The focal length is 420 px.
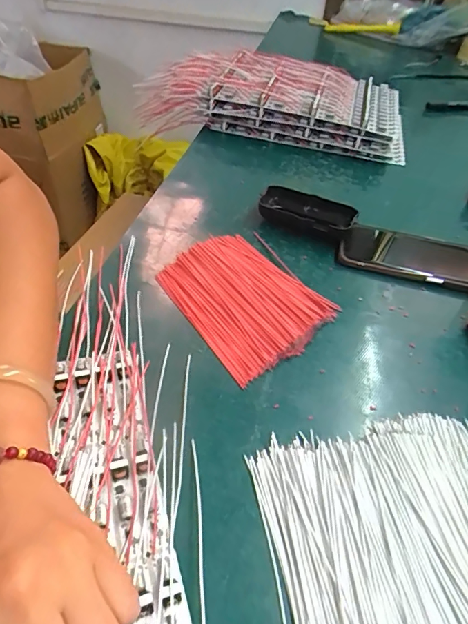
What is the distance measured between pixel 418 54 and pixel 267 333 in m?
0.906

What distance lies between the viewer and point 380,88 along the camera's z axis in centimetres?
67.2

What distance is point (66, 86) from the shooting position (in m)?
1.212

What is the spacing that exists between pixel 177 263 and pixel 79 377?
152 millimetres

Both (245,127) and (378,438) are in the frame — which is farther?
(245,127)

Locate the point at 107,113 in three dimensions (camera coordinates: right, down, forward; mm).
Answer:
(-430, -673, 1441)

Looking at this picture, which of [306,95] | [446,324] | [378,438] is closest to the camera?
[378,438]

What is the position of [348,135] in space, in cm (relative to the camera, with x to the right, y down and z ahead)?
(16.3, -25.0, 60.3)

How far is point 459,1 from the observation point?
79.7 cm

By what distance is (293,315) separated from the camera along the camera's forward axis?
0.371 metres

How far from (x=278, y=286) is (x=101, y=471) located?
0.723 feet

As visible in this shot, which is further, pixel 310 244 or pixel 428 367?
pixel 310 244

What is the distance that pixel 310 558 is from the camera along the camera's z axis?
0.245 m

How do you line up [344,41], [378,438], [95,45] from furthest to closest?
[95,45] → [344,41] → [378,438]

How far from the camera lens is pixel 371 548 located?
0.807ft

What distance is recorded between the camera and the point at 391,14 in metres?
0.939

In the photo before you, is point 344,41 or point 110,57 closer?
point 344,41

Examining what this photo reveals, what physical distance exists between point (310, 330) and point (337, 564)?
0.176 m

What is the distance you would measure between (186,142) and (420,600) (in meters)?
1.310

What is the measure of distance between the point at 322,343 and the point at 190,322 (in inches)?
4.63

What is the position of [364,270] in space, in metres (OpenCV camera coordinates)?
(0.136, -0.043, 0.444)

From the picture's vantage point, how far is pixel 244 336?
0.364 metres

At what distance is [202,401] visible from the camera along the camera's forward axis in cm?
32.0
